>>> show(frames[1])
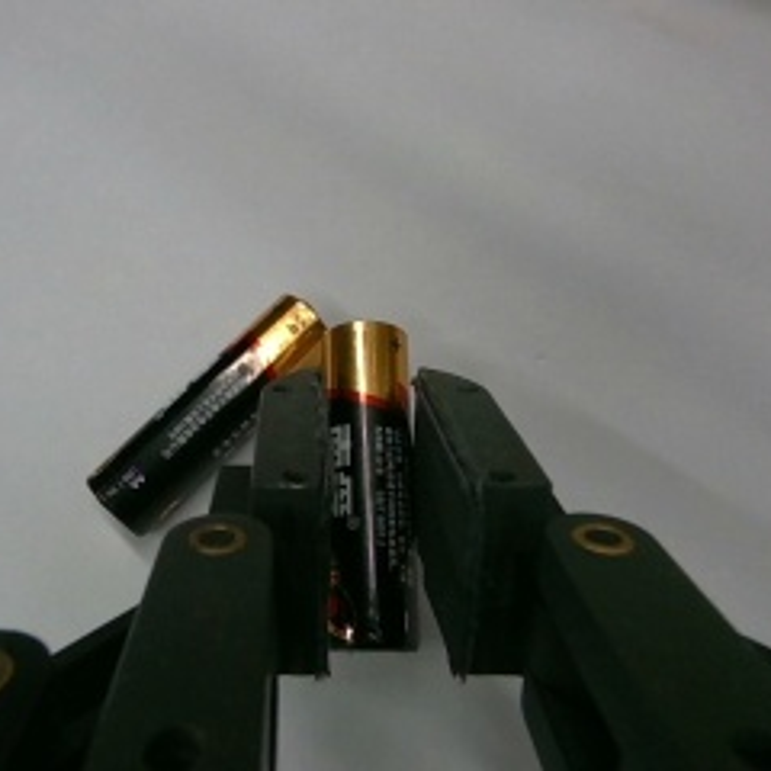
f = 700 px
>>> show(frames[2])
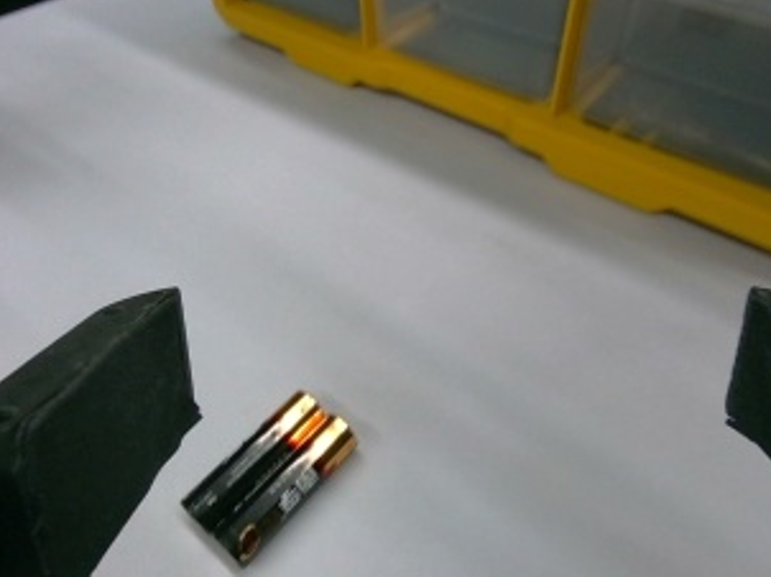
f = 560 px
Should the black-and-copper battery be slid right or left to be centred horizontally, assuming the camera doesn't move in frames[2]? right
